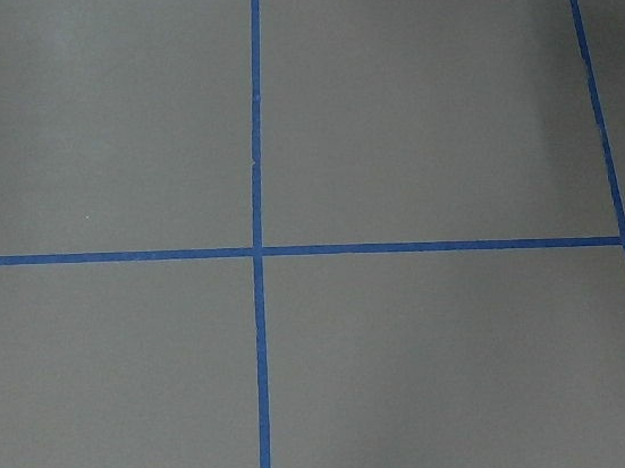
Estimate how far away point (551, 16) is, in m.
0.98
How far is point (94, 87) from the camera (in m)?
0.91
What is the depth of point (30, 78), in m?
0.91
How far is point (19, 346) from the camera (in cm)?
78.3
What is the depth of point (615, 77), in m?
0.95
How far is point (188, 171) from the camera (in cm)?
87.2
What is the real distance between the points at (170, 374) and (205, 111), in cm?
29.5
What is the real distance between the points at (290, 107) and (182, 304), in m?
0.26
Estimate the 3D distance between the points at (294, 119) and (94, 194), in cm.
23.6
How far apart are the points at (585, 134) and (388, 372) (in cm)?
36.7
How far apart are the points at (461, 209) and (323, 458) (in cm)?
30.2
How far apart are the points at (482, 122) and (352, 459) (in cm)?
40.2
